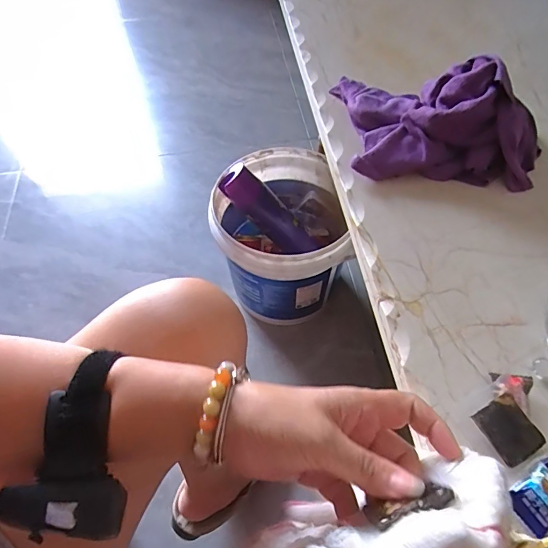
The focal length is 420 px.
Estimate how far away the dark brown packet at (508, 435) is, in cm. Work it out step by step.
Opposite edges: (490, 401), (531, 456)
True size ≈ 4.9 cm
Apparent size = √((531 − 490)² + (456 − 401)²) = 69 px
Depth = focal length × true size ÷ apparent size = 420 × 4.9 ÷ 69 = 29.8 cm
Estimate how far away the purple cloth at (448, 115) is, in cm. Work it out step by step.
Opposite edges: (352, 123), (536, 124)
True size ≈ 20.0 cm
Apparent size = √((536 − 352)² + (124 − 123)²) = 184 px
Depth = focal length × true size ÷ apparent size = 420 × 20.0 ÷ 184 = 45.7 cm
